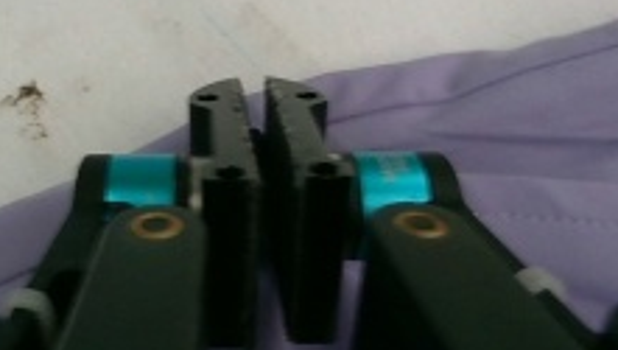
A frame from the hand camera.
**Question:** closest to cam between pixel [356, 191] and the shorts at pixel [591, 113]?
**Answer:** pixel [356, 191]

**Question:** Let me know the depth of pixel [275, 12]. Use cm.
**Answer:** about 12.9 centimetres

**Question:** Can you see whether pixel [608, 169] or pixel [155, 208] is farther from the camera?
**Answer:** pixel [608, 169]

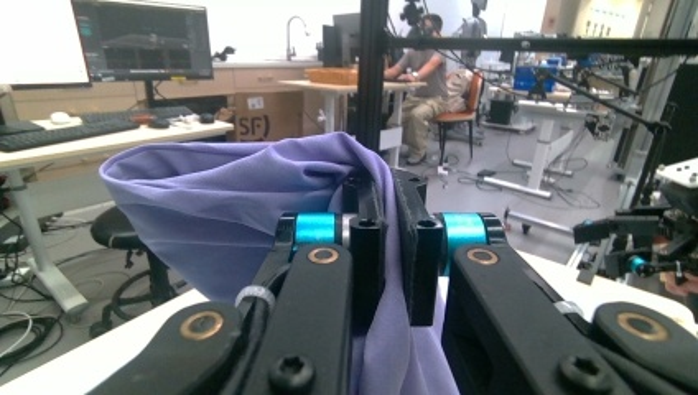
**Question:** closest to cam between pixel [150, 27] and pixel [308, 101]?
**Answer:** pixel [150, 27]

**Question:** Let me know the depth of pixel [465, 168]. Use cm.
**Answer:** about 311.6 centimetres

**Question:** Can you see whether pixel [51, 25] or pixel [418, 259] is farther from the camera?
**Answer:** pixel [51, 25]

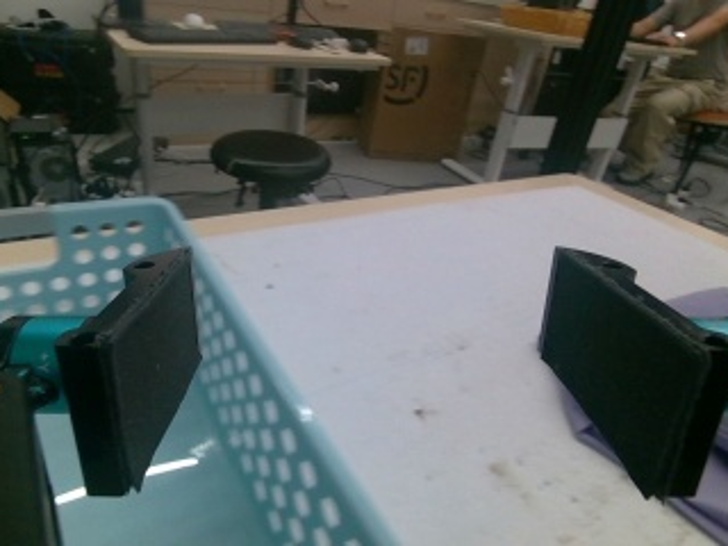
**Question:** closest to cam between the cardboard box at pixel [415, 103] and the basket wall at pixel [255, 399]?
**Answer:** the basket wall

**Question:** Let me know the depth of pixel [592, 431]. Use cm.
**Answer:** about 29.6 centimetres

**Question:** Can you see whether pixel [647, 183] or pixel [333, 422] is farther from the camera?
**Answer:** pixel [647, 183]

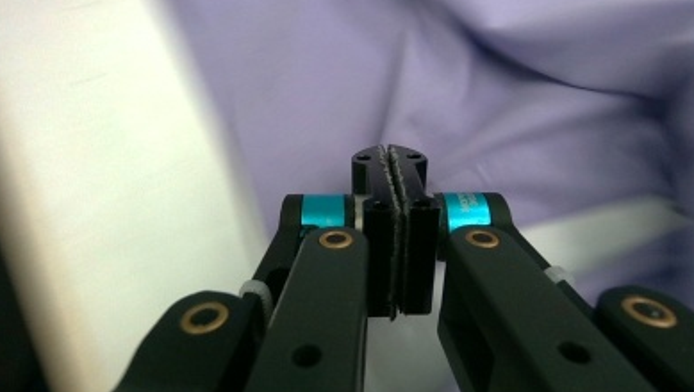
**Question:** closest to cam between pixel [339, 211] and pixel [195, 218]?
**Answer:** pixel [339, 211]

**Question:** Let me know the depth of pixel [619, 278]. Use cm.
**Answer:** about 15.7 centimetres

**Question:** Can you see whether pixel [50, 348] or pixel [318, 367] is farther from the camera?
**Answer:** pixel [50, 348]

